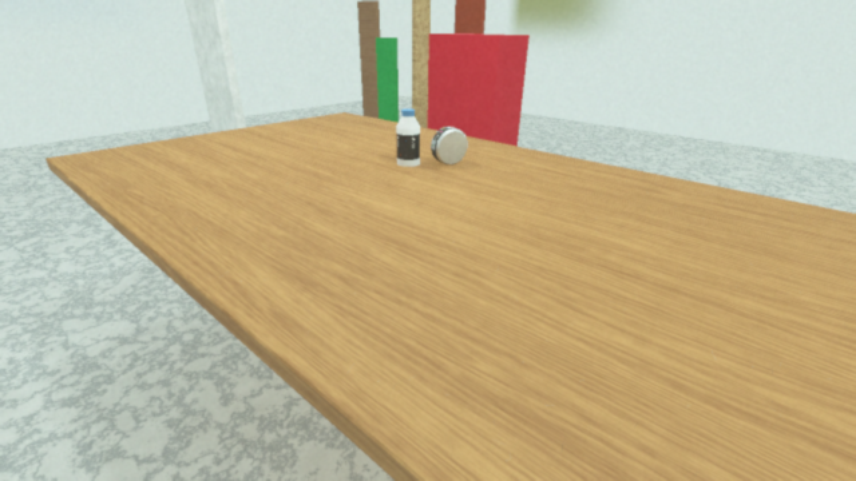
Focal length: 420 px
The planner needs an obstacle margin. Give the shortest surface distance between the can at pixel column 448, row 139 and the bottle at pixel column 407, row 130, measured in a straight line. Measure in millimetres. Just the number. 25
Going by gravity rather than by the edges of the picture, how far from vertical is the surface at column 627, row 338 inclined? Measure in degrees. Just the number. 90
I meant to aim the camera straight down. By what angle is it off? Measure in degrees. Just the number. 63
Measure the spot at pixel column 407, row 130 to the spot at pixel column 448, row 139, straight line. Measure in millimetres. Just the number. 97
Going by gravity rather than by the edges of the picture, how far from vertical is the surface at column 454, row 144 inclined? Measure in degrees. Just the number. 0
